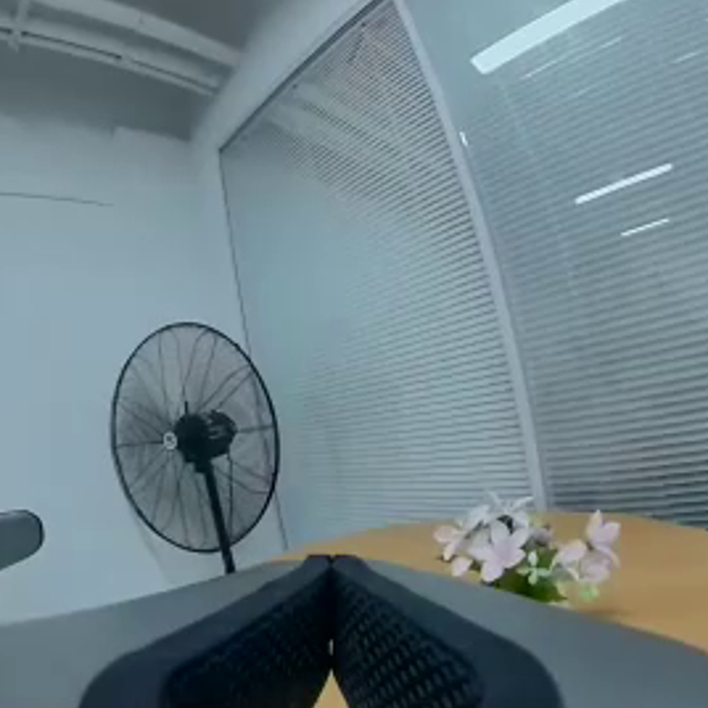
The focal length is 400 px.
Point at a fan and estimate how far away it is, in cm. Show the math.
Pixel: (194, 402)
Opposite edges: (115, 397), (276, 478)
Apparent size = sqrt((276 - 115)**2 + (478 - 397)**2) = 180 px
Physical size ~ 61.2 cm
Distance from the camera = focal length * physical size / apparent size = 400 * 61.2 / 180 = 136.0 cm
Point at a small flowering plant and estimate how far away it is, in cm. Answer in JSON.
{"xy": [516, 553], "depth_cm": 38.2}
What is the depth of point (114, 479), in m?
1.362
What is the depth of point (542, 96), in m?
0.795
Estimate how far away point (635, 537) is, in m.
0.561
